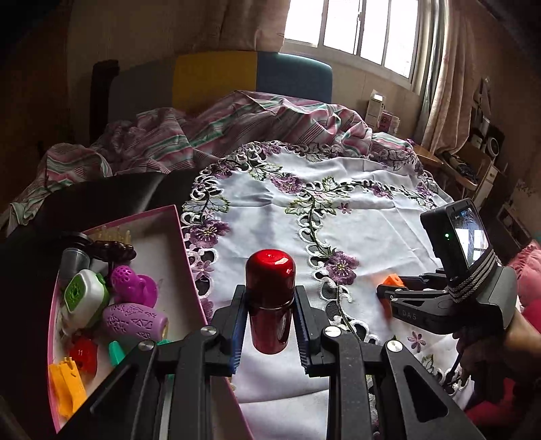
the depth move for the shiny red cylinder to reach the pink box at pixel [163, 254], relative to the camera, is farther
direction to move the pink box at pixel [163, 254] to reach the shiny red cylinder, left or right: right
